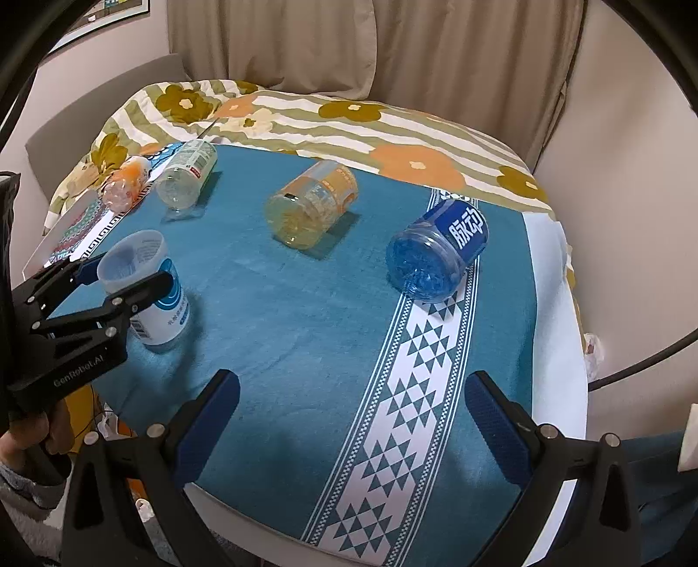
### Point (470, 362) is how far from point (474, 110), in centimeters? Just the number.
138.0

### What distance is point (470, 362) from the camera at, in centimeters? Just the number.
20.2

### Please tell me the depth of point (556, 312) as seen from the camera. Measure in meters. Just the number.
0.174

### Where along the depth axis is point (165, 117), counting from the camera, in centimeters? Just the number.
78.1

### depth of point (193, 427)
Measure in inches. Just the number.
2.6

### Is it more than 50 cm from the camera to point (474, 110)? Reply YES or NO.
YES

